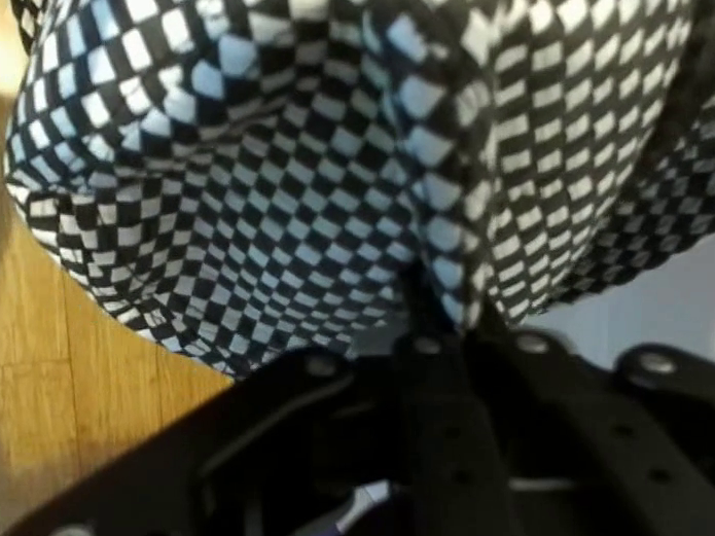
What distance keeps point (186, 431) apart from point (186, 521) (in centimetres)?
1.7

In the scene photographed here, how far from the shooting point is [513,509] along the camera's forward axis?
85 mm

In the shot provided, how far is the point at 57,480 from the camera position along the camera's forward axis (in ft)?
4.258

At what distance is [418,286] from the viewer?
152 mm

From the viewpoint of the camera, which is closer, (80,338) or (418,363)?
(418,363)

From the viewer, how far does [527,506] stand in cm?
9.6

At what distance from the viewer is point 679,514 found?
8.4 cm

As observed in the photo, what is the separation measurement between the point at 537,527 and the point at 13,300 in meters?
1.253

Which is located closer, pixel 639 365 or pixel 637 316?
pixel 639 365

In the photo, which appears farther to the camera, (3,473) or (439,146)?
(3,473)

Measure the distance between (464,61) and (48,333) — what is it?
4.137ft

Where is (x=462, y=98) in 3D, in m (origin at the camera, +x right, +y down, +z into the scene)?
(0.014, -0.022, 0.099)

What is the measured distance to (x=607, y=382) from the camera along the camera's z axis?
0.415 feet

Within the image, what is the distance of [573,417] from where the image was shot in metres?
0.104

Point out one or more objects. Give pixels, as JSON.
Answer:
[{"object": "hat", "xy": [296, 210]}]

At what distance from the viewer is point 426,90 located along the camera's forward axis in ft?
0.322

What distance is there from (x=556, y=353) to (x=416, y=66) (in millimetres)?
58

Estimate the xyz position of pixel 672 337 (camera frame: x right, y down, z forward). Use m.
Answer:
(0.132, 0.029, 0.331)
